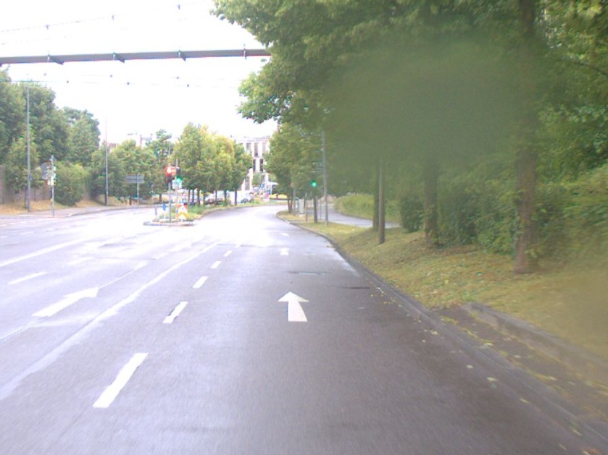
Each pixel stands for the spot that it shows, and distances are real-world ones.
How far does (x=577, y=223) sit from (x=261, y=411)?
773 centimetres

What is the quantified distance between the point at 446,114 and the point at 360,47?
2149 millimetres

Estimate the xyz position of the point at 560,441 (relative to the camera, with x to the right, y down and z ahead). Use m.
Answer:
(1.71, 1.36, 7.82)

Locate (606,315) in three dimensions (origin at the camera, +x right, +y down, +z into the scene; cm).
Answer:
(302, 84, 1170)

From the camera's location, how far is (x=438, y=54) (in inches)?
898

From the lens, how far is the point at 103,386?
9.77m

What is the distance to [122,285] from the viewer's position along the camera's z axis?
70.8 ft

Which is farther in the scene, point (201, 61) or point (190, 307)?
point (201, 61)

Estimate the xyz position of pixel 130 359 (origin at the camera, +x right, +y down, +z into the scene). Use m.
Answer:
(-1.69, 1.23, 11.47)

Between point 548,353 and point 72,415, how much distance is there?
14.9ft

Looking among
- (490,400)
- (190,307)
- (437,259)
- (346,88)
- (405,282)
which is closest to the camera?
(490,400)

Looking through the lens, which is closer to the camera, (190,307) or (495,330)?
(495,330)

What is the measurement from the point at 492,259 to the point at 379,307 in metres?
3.80

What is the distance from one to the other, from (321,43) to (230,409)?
52.2ft

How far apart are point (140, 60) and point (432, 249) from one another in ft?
77.4

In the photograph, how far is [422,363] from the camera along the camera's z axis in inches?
450

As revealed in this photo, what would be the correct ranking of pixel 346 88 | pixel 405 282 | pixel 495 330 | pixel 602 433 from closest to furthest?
pixel 602 433
pixel 495 330
pixel 405 282
pixel 346 88

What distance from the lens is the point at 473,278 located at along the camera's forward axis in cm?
1779

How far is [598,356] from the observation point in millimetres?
9288

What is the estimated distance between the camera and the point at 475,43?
2348 centimetres

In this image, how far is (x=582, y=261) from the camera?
1630cm

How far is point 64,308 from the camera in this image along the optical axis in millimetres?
16692

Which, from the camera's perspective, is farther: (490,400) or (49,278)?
(49,278)
